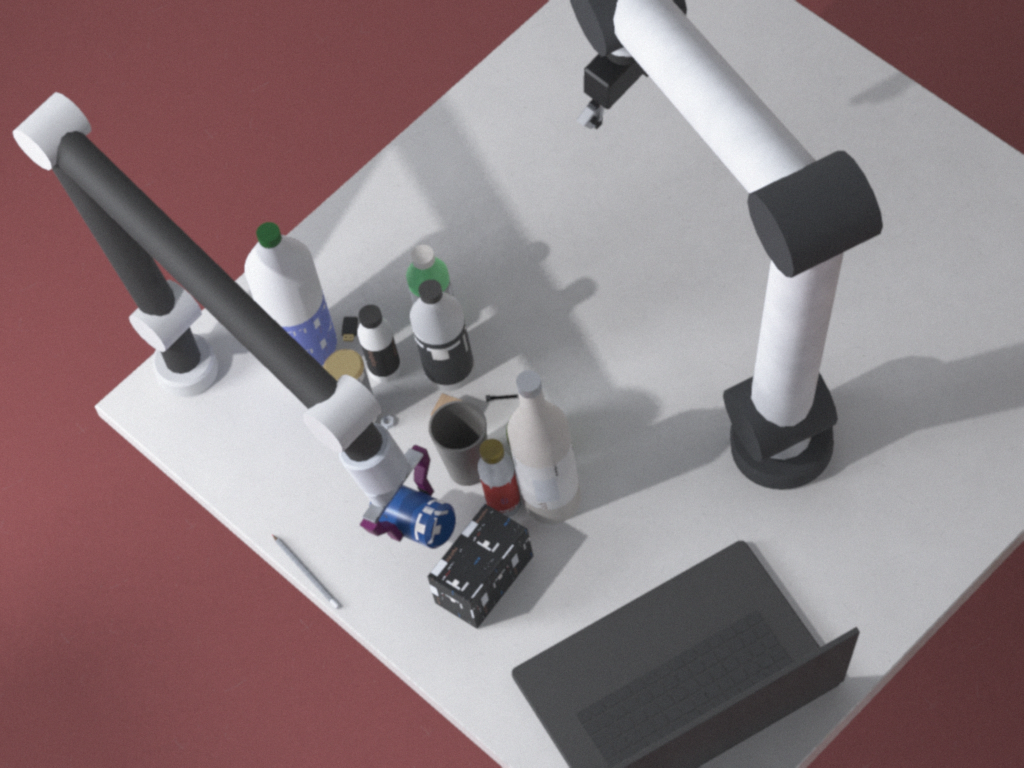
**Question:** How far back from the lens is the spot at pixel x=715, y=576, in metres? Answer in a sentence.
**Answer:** Along the camera's viewing axis, the spot at pixel x=715, y=576 is 3.7 m out.

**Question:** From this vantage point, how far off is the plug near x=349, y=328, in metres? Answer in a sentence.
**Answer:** In this image, the depth of the plug near x=349, y=328 is roughly 3.9 m.

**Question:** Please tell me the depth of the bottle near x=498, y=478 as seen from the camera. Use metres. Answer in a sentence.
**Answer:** As far as I can tell, the bottle near x=498, y=478 is 3.7 m from the camera.

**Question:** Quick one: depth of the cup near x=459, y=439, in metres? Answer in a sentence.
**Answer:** The camera sees the cup near x=459, y=439 at a depth of 3.8 m.

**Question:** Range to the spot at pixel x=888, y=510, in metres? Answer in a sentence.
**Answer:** Looking through the camera, the spot at pixel x=888, y=510 is about 3.7 m away.

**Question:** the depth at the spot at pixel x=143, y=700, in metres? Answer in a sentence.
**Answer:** As far as I can tell, the spot at pixel x=143, y=700 is 4.3 m from the camera.

